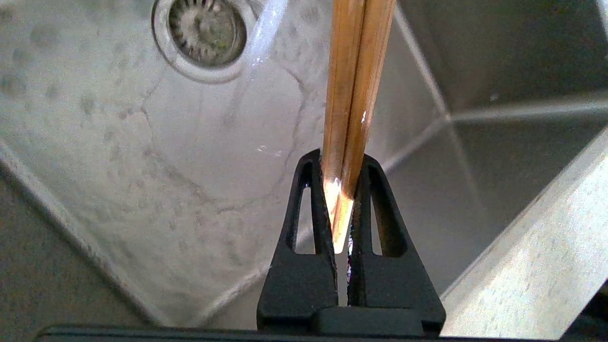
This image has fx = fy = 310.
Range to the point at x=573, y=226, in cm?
27.2 cm

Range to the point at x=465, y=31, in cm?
36.4 cm

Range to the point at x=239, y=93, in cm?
38.1 cm

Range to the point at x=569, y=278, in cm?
26.1 cm

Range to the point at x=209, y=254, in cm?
36.7 cm

